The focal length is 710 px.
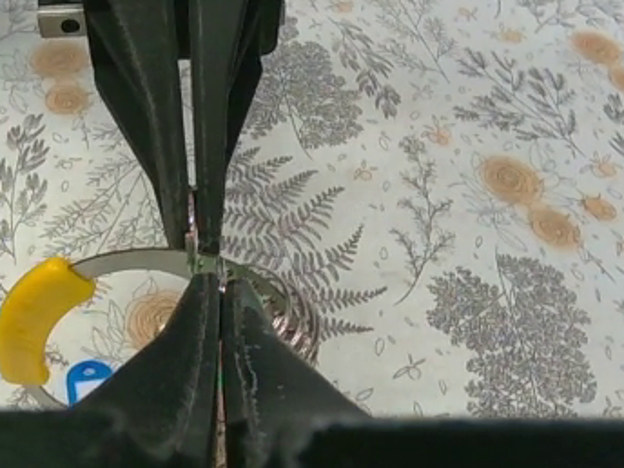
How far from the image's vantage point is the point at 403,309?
1.258ft

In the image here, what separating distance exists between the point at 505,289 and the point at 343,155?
123 mm

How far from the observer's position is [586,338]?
1.292ft

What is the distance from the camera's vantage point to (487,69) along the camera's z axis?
52.6 centimetres

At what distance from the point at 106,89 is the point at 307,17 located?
344 millimetres

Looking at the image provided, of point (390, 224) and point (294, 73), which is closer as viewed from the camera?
point (390, 224)

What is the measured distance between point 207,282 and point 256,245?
249 millimetres

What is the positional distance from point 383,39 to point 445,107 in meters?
0.078

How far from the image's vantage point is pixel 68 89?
0.437 m

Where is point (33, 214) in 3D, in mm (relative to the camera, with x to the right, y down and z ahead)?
(-152, -10, 374)

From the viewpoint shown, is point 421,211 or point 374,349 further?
point 421,211

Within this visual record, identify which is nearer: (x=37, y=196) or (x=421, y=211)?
(x=37, y=196)

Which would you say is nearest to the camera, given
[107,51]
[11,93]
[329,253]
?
[107,51]

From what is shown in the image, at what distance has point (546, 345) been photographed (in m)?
0.386

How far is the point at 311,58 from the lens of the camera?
500mm

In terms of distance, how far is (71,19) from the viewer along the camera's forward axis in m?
0.214

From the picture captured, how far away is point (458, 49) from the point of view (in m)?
0.535

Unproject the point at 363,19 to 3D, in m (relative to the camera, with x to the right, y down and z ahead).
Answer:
(0.038, -0.163, 0.541)

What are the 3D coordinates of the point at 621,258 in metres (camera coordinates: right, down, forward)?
(0.178, 0.014, 0.434)

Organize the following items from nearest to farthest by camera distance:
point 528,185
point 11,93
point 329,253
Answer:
1. point 329,253
2. point 11,93
3. point 528,185

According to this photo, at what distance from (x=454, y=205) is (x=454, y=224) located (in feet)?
0.046

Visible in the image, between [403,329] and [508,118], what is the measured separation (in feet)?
0.640

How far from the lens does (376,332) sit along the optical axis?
1.216 ft
